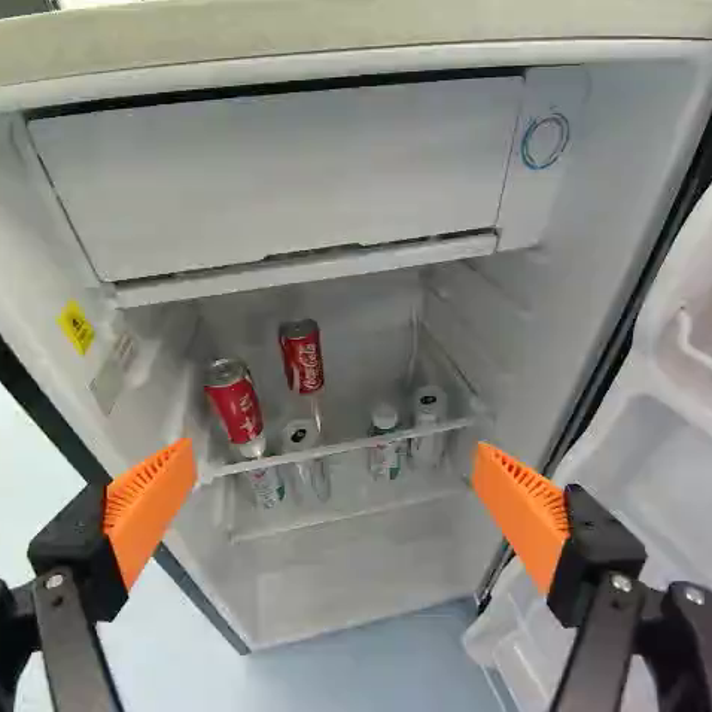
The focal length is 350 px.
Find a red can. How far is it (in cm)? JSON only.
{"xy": [301, 353], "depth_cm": 49.4}
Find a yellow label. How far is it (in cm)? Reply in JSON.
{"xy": [73, 320], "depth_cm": 24.9}
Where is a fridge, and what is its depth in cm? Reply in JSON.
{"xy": [469, 206], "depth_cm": 29.6}
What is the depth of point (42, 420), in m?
0.24
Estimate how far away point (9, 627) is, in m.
0.10
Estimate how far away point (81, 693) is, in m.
0.07
